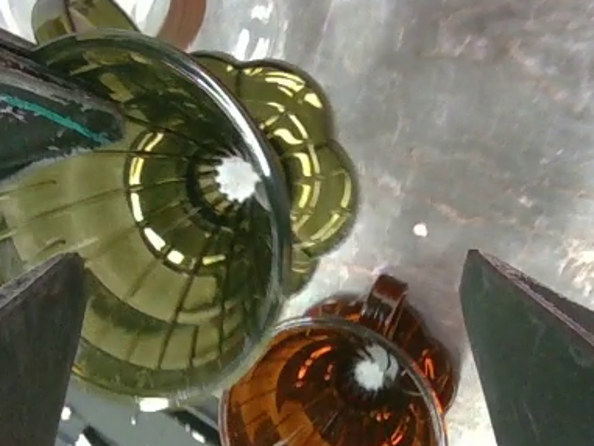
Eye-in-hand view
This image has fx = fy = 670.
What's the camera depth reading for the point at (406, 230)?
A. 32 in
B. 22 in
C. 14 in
C.
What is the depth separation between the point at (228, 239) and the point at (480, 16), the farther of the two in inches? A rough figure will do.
4 in.
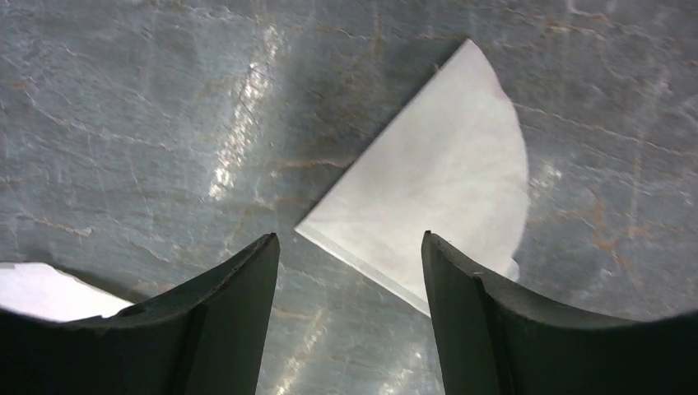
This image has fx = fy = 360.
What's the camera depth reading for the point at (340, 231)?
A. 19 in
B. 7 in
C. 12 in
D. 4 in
B.
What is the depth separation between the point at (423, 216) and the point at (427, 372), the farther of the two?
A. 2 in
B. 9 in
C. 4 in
A.
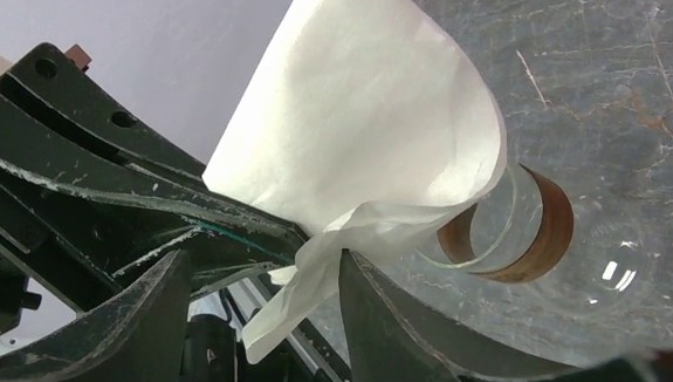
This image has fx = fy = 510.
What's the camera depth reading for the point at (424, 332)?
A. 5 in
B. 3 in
B.
